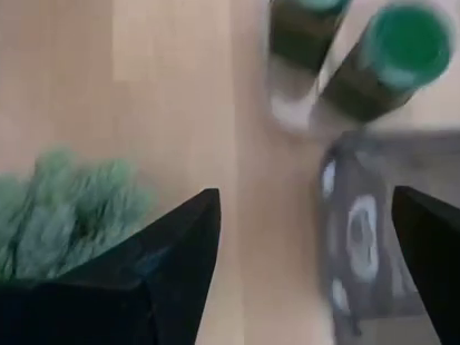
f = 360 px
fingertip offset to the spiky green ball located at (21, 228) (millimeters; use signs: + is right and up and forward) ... (-114, -28, +31)
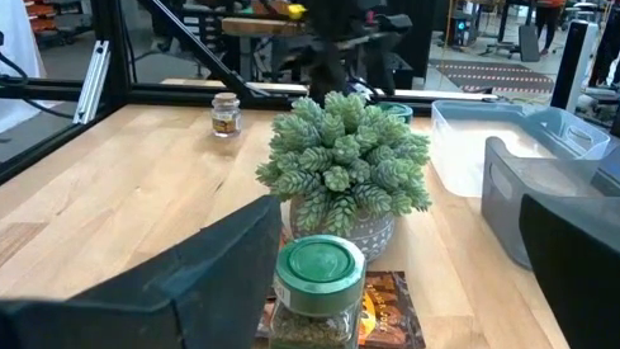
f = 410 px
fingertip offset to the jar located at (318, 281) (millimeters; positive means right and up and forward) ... (-33, -71, +61)
